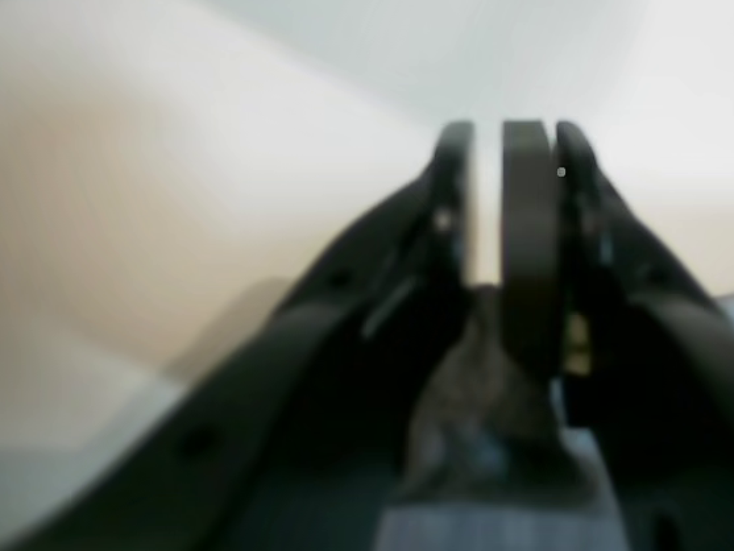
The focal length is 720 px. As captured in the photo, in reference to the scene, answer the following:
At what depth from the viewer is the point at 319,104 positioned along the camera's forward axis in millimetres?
217

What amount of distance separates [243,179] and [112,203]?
0.035m

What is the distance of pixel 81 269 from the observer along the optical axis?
0.214 meters

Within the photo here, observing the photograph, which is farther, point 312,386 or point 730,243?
point 730,243

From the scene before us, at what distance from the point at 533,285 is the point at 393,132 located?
12.2cm

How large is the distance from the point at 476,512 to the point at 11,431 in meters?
0.122

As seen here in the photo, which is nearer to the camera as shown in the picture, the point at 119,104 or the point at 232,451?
the point at 232,451

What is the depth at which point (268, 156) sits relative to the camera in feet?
0.706

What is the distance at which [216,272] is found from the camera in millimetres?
212

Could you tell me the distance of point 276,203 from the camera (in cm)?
21.3

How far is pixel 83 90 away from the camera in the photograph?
0.221 metres

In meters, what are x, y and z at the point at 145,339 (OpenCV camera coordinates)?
(-0.058, 0.016, 0.210)

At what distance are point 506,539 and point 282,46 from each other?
15.1 cm

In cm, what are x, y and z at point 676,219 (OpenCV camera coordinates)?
(9.4, -1.6, 20.4)

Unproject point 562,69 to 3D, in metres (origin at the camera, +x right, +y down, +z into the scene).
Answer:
(0.061, -0.065, 0.214)

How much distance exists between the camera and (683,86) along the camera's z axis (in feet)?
0.689

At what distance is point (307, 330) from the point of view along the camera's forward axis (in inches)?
3.22

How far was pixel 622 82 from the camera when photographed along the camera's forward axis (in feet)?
0.694

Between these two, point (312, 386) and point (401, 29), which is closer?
point (312, 386)

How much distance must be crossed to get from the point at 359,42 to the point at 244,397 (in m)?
0.167

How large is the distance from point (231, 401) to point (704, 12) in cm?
20.9
